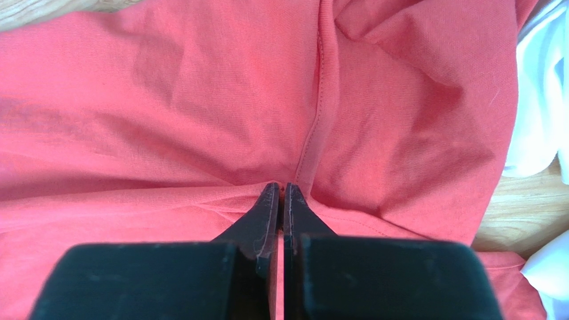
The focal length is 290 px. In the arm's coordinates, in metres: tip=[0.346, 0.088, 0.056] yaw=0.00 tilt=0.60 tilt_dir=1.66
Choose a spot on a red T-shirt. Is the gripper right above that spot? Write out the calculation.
Red T-shirt: pixel (180, 101)
Going straight down, the gripper lands at: (283, 171)
Error right in the picture ≈ -0.059 m
Error up in the picture ≈ 0.044 m
Picture right, in the arm's axes = (cos(yaw), sin(yaw)) = (cos(0.00), sin(0.00)) = (1.000, 0.000)
Picture up, in the arm's axes = (-sin(yaw), cos(yaw)) = (0.000, 1.000)
Move = error right × picture right + error up × picture up = -0.059 × (1.000, 0.000) + 0.044 × (0.000, 1.000) = (-0.059, 0.044) m
Target = tip + move = (0.346, 0.088) + (-0.059, 0.044) = (0.287, 0.132) m
Length of the move = √((-0.059)² + 0.044²) = 0.074 m
Lined up (within 0.02 m)? 0.074 ≥ 0.02, so no
